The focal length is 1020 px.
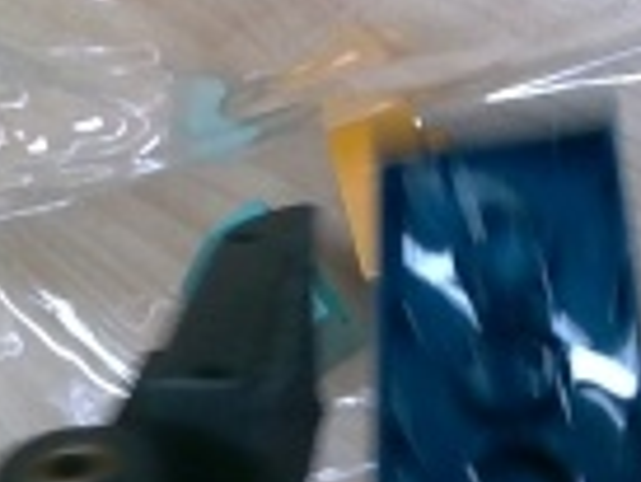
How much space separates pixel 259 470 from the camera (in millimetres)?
73

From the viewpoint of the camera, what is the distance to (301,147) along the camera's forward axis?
258 mm

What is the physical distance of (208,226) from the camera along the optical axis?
259mm

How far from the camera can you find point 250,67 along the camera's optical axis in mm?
270

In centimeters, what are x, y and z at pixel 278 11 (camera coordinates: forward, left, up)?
(27.2, 1.1, 6.1)

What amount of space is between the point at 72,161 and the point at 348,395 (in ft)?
0.329

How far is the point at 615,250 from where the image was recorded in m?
0.096

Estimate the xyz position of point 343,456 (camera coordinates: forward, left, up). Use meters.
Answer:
(0.231, -0.006, -0.048)

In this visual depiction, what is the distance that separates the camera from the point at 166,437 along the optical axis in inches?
2.91

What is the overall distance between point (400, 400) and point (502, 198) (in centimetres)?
2.3

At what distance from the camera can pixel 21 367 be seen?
10.31 inches

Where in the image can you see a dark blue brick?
[517,390]

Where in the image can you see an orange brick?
(367, 152)

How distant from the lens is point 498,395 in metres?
0.091
